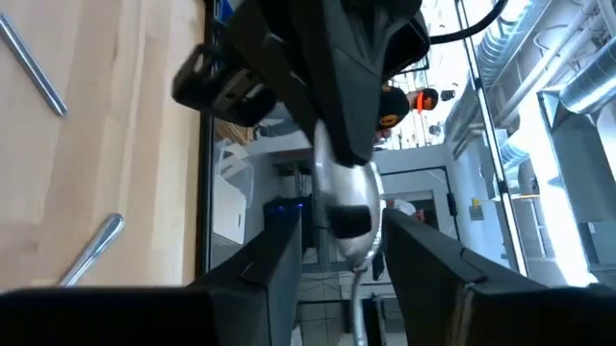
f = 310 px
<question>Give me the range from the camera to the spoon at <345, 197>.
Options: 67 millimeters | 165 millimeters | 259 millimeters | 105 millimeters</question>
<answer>105 millimeters</answer>
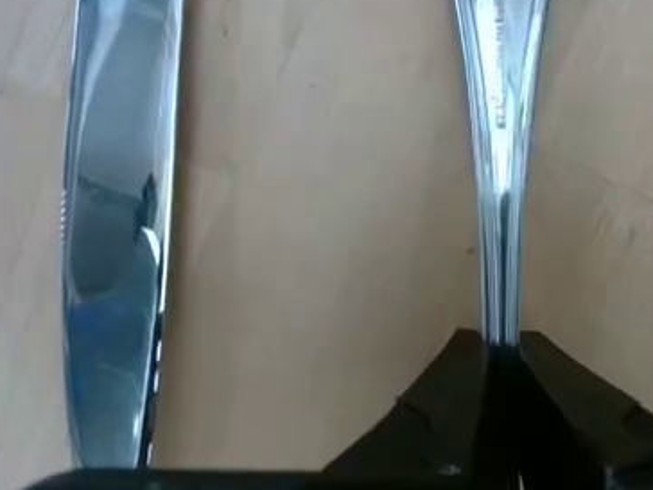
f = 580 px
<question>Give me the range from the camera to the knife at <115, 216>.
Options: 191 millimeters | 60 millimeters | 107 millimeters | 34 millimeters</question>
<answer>107 millimeters</answer>
